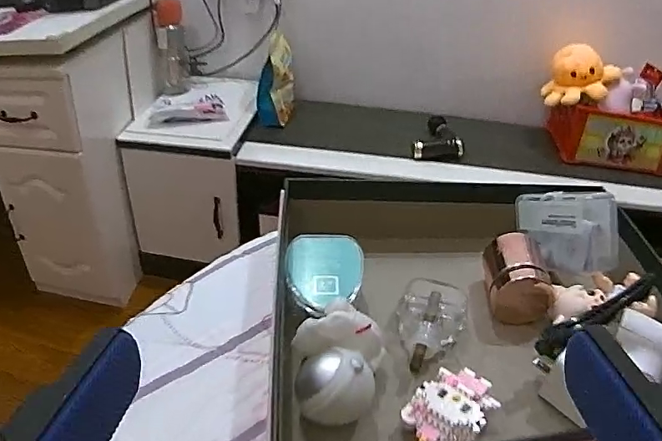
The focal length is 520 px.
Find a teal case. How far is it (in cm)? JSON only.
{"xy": [323, 271], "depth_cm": 34.1}
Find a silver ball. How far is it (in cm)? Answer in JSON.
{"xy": [336, 384], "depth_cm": 25.7}
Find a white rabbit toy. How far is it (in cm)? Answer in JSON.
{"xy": [340, 334], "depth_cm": 28.2}
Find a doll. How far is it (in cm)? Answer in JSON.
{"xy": [582, 301], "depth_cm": 32.6}
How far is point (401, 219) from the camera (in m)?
0.42
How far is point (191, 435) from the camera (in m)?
0.26
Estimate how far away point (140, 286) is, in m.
1.34
